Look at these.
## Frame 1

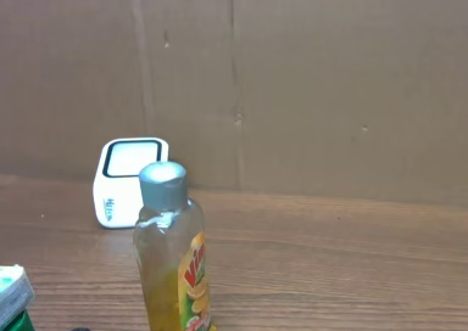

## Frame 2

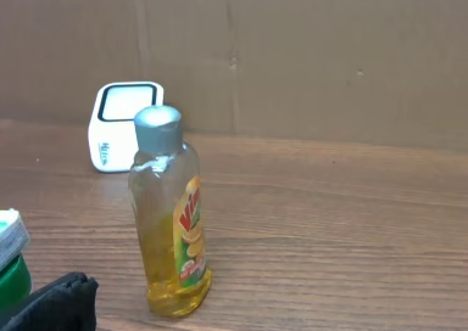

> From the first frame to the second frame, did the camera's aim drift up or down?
down
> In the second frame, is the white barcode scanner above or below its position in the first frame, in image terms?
above
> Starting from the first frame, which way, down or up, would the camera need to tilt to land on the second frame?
down
